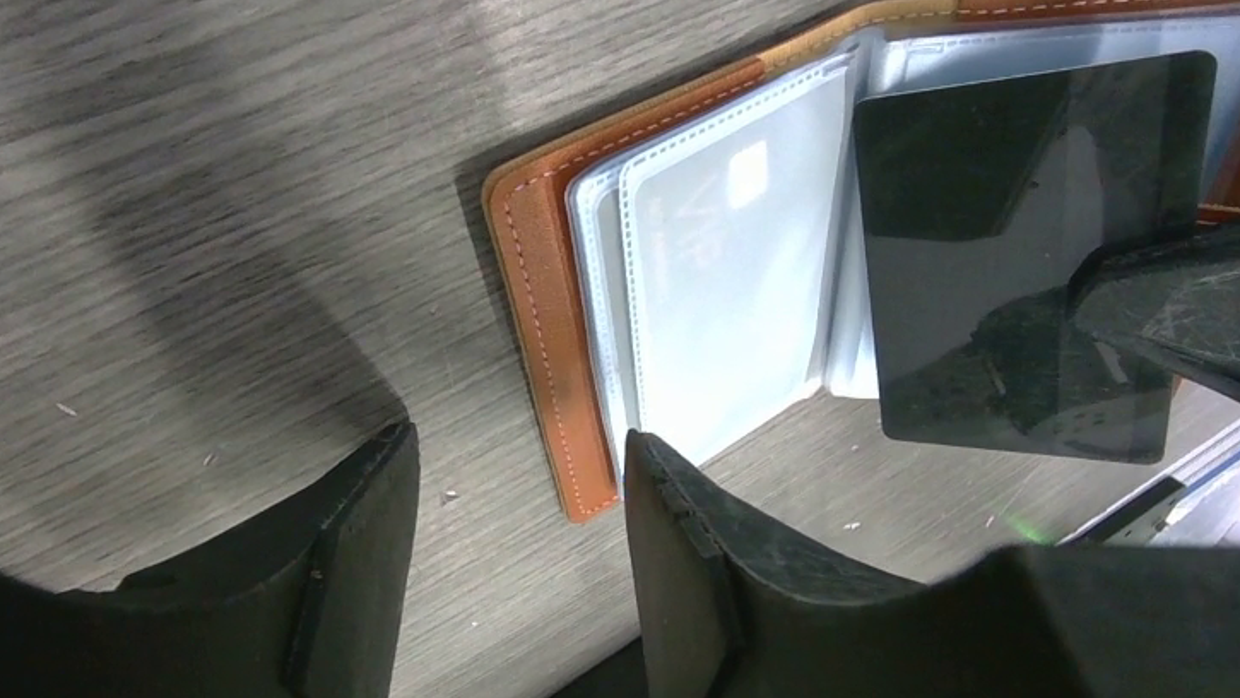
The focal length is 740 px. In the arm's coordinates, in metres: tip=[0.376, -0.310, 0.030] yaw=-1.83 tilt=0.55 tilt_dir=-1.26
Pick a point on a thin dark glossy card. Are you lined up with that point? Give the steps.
Thin dark glossy card: at (1027, 173)
Going straight down, the gripper lands at: (491, 408)
Gap right in the picture ≈ 0.093 m
Gap up in the picture ≈ 0.050 m
Picture right, in the arm's axes = (cos(yaw), sin(yaw)) = (cos(-1.83), sin(-1.83)) = (-0.256, -0.967)
Picture up, in the arm's axes = (-sin(yaw), cos(yaw)) = (0.967, -0.256)
Move = gap right × picture right + gap up × picture up = 0.093 × (-0.256, -0.967) + 0.050 × (0.967, -0.256) = (0.025, -0.103) m
Goal = tip + move = (0.376, -0.310) + (0.025, -0.103) = (0.401, -0.413) m
Length of the move = √(0.025² + (-0.103)²) = 0.106 m
Lined up (within 0.02 m)? 0.106 ≥ 0.02, so no
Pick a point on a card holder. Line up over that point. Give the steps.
Card holder: at (970, 28)
Going straight down, the gripper lands at: (491, 408)
Gap right in the picture ≈ 0.087 m
Gap up in the picture ≈ 0.073 m
Picture right, in the arm's axes = (cos(yaw), sin(yaw)) = (cos(-1.83), sin(-1.83)) = (-0.256, -0.967)
Picture up, in the arm's axes = (-sin(yaw), cos(yaw)) = (0.967, -0.256)
Move = gap right × picture right + gap up × picture up = 0.087 × (-0.256, -0.967) + 0.073 × (0.967, -0.256) = (0.048, -0.103) m
Goal = tip + move = (0.376, -0.310) + (0.048, -0.103) = (0.424, -0.413) m
Length of the move = √(0.048² + (-0.103)²) = 0.114 m
Lined up already (within 0.02 m)? 0.114 ≥ 0.02, so no
